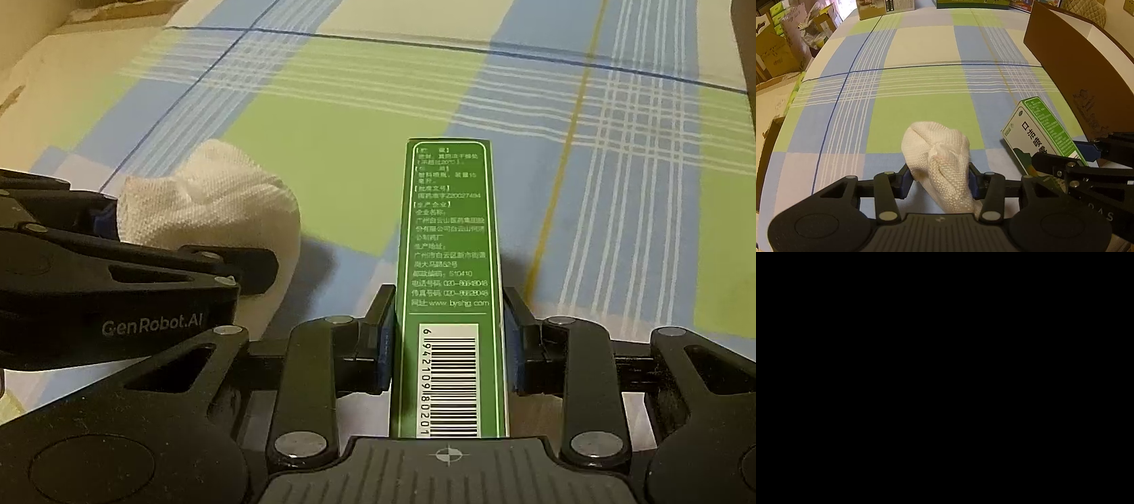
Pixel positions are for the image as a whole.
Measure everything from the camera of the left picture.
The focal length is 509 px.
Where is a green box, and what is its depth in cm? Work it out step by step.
Position in the image: (450, 284)
Opposite edges: (396, 289), (502, 289)
Apparent size = 502 - 396 = 106 px
Actual size ≈ 2.7 cm
Depth = focal length * actual size / apparent size = 509 * 2.7 / 106 = 13.0 cm
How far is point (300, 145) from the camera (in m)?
0.298
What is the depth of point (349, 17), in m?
0.395
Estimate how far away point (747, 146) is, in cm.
25.6
